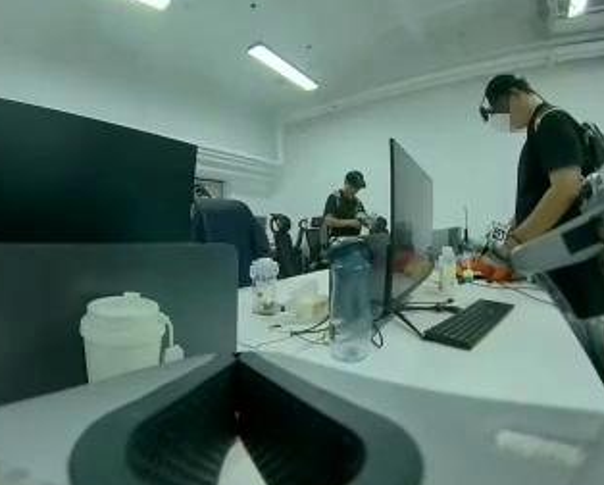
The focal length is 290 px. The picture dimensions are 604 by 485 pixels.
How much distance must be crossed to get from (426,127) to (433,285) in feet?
9.206

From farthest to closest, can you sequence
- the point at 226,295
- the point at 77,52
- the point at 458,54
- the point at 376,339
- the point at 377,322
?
the point at 458,54 → the point at 77,52 → the point at 377,322 → the point at 376,339 → the point at 226,295

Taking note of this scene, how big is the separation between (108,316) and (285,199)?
13.943ft

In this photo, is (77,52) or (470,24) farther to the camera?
(470,24)

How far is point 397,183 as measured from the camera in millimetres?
625

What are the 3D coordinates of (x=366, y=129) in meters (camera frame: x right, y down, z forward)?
(0.904, -1.476, 3.775)

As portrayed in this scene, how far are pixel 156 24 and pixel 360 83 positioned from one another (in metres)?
2.766

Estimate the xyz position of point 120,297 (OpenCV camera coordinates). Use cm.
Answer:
(-20.0, 6.8, 28.4)

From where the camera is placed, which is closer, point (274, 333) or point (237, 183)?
point (274, 333)

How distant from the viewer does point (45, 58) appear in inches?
69.47

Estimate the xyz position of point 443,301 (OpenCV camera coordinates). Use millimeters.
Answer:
(504, 211, 1035)

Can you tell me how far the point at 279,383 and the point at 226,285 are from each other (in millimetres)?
374

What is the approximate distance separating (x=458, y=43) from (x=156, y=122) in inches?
149.56

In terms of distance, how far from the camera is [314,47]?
322.2 cm

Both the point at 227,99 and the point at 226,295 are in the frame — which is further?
the point at 227,99

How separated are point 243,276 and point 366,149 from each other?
117.61 inches

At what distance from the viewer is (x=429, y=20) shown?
2.742m

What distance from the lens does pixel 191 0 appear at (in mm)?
2149

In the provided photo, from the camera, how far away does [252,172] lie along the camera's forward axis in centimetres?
430.7

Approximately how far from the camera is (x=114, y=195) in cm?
42.2

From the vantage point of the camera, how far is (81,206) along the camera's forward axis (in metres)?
0.374

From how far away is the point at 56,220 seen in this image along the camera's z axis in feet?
1.116

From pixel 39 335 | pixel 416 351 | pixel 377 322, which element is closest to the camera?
pixel 39 335
